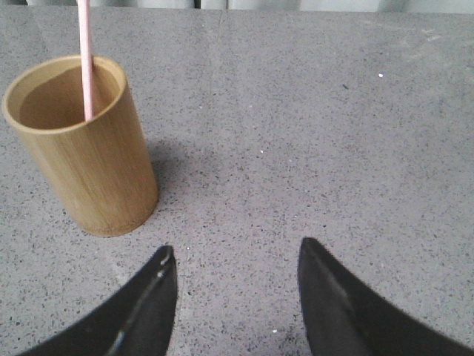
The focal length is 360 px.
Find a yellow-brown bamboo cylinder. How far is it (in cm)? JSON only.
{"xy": [87, 147], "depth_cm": 23.6}
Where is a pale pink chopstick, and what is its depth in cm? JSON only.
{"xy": [86, 60], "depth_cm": 26.7}
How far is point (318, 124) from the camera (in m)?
0.41
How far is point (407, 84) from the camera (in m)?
0.46
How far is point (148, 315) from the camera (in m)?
0.08
